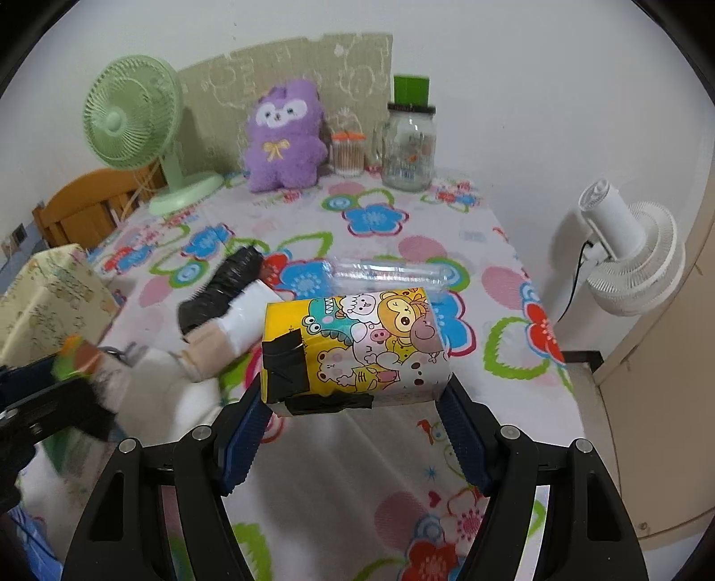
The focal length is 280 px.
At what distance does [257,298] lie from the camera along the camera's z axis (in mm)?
208

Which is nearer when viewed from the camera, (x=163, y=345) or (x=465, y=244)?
(x=163, y=345)

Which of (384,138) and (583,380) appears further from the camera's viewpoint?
(583,380)

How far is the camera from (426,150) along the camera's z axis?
35.1 centimetres

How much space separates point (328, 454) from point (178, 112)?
48.5cm

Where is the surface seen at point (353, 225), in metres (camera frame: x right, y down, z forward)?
(-0.003, -0.099, 0.328)

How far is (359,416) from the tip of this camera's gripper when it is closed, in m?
0.050

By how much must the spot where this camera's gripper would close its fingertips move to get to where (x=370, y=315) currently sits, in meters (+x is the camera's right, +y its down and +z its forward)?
(0.005, -0.032, -0.015)

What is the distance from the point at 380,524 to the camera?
0.117 meters

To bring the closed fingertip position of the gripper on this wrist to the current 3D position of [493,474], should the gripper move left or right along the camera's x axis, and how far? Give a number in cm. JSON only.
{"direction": "right", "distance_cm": 3.8}

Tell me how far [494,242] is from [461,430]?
28.5cm

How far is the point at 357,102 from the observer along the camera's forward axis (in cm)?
41.4

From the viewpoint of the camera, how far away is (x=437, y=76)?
0.354 metres

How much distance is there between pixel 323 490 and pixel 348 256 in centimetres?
21.7

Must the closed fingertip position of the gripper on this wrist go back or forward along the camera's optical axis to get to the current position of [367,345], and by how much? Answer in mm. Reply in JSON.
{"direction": "back", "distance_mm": 23}

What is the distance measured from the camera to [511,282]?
253 millimetres

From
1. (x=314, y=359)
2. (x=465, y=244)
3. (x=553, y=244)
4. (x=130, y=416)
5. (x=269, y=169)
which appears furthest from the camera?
(x=553, y=244)

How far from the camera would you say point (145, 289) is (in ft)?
0.844

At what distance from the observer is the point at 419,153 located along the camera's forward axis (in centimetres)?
35.1

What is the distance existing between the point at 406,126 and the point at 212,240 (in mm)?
313

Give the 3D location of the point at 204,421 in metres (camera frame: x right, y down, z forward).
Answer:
(-0.092, 0.070, 0.140)

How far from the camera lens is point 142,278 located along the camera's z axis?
273 millimetres

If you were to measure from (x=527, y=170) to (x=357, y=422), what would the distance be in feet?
1.955

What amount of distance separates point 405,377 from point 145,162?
0.514 m

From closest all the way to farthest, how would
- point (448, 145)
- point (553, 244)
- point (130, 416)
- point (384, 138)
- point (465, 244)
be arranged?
1. point (130, 416)
2. point (465, 244)
3. point (384, 138)
4. point (448, 145)
5. point (553, 244)

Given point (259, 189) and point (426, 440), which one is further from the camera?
point (259, 189)

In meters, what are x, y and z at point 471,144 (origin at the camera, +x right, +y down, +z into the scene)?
(0.231, -0.321, 0.443)
